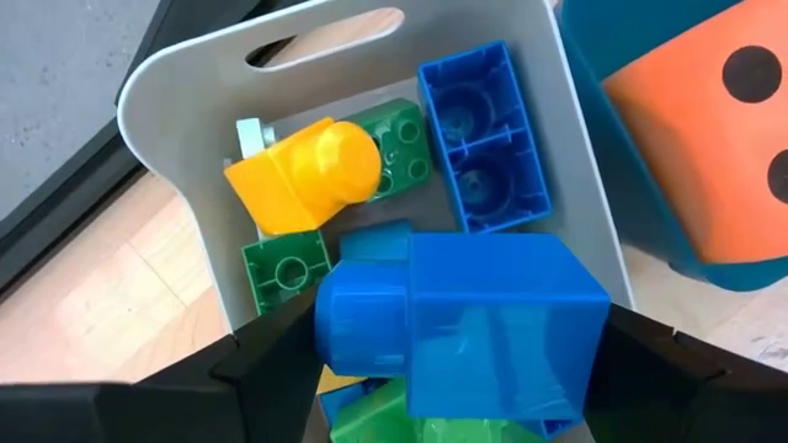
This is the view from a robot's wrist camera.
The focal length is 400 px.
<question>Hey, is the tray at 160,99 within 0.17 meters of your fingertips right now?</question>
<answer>Yes</answer>
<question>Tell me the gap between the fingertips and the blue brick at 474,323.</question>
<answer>Approximately 3.3 centimeters</answer>
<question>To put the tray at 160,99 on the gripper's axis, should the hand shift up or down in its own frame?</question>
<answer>Up</answer>
